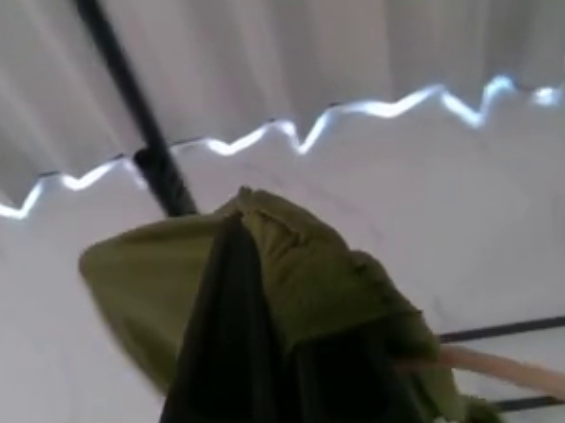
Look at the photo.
Estimate how far from the lens the point at (148, 68) is.
Options: 139 centimetres | 90 centimetres
139 centimetres

what is distance of the point at (44, 178) to the camera
Options: 80 centimetres | 164 centimetres | 38 centimetres
164 centimetres

How far off is the point at (386, 206) from whoever took this picture?
Options: 143 centimetres | 69 centimetres | 99 centimetres
143 centimetres

Does the point at (159, 51) sit beyond the 80 centimetres mark from the camera?
Options: No | Yes
Yes

How far away from the viewer does the point at (97, 208) sit?
Options: 333 centimetres | 158 centimetres
158 centimetres

Is it more than 200 centimetres from the camera to the point at (488, 189)?
Options: Yes | No
No

What depth does the camera see the point at (138, 218) at?
Options: 317 centimetres | 657 centimetres | 153 centimetres
153 centimetres

